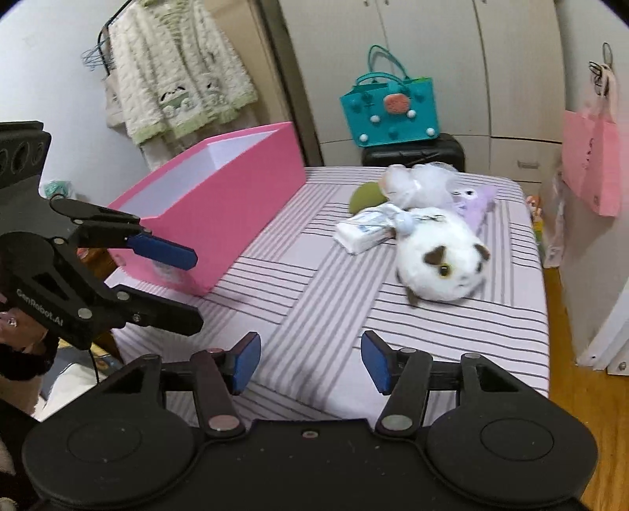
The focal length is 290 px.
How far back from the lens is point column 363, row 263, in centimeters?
30.1 cm.
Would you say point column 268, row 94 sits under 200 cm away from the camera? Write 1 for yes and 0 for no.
1
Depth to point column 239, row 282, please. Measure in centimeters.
32.6 cm.
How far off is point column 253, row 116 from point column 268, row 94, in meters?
0.131 m.
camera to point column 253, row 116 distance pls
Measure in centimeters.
121.6 cm.
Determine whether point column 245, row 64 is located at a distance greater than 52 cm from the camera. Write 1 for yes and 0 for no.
1
